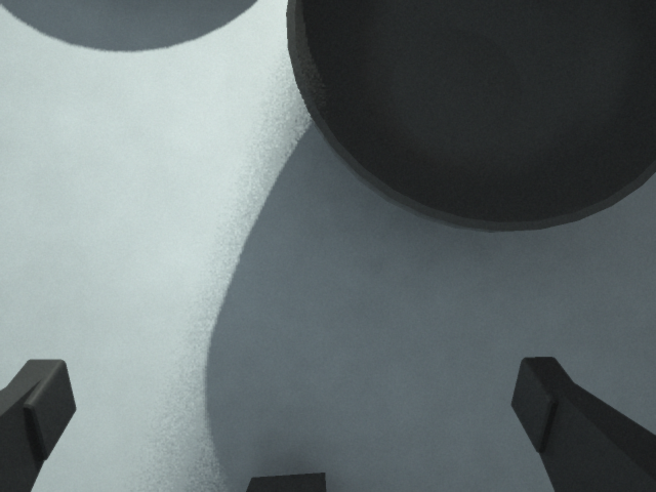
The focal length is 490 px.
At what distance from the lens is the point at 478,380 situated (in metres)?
0.211

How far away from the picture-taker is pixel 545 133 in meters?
0.219

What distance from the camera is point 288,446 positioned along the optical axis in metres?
0.205

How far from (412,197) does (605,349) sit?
11.0 cm

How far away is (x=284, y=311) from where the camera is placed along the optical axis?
0.213 meters

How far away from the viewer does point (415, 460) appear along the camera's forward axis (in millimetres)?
205

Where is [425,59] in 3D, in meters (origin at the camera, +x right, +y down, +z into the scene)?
(0.045, -0.086, 0.227)

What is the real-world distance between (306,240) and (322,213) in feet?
0.046

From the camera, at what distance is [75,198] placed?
218 mm

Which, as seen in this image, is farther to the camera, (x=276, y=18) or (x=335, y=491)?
(x=276, y=18)

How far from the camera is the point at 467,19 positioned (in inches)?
9.04

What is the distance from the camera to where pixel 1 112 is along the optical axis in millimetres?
222

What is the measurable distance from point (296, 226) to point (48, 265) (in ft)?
0.358

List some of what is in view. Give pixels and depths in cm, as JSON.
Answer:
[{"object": "bowl", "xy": [483, 103], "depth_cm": 22.5}]

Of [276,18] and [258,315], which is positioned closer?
[258,315]

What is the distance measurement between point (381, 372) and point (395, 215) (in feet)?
0.226

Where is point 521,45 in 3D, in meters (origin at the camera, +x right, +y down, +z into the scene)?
(0.090, -0.093, 0.228)
